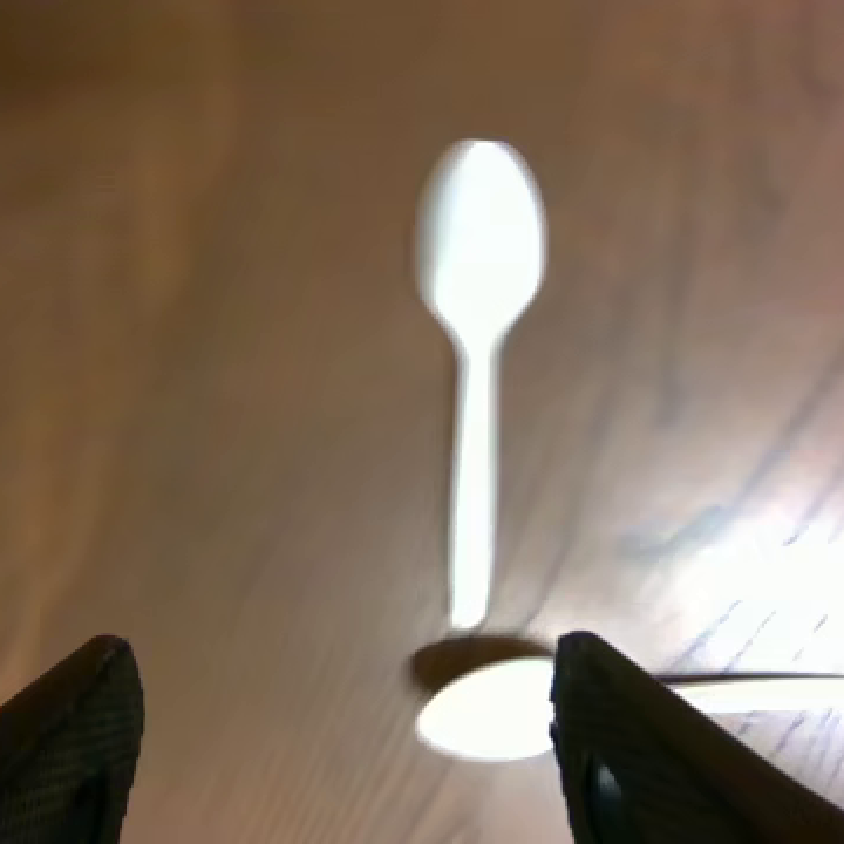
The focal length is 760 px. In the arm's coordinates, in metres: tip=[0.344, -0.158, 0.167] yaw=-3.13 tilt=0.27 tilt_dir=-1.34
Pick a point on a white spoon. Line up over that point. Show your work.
White spoon: pixel (484, 209)
Going straight down, the gripper lands at: (366, 436)
Offset right in the picture ≈ 0.039 m
Offset up in the picture ≈ 0.079 m
Picture right, in the arm's axes = (cos(yaw), sin(yaw)) = (cos(-3.13), sin(-3.13)) = (-1.000, -0.012)
Picture up, in the arm's axes = (-sin(yaw), cos(yaw)) = (0.012, -1.000)
Move = offset right · picture right + offset up · picture up = 0.039 · (-1.000, -0.012) + 0.079 · (0.012, -1.000) = (-0.038, -0.079) m
Goal = tip + move = (0.344, -0.158) + (-0.038, -0.079) = (0.306, -0.237) m
Distance to move = √((-0.038)² + (-0.079)²) = 0.088 m
Lined up to begin with (within 0.02 m)? 0.088 ≥ 0.02, so no
